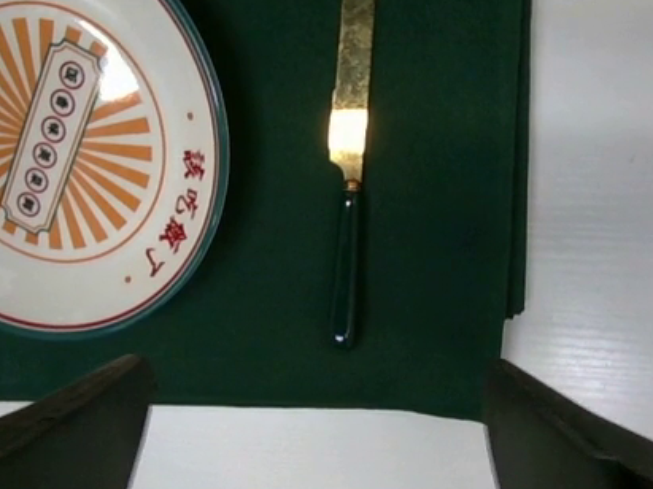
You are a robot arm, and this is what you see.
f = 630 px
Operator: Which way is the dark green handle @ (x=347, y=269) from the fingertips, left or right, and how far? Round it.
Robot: right by 1 centimeter
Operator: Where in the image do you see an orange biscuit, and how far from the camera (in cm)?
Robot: I can't see the orange biscuit here.
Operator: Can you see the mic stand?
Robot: no
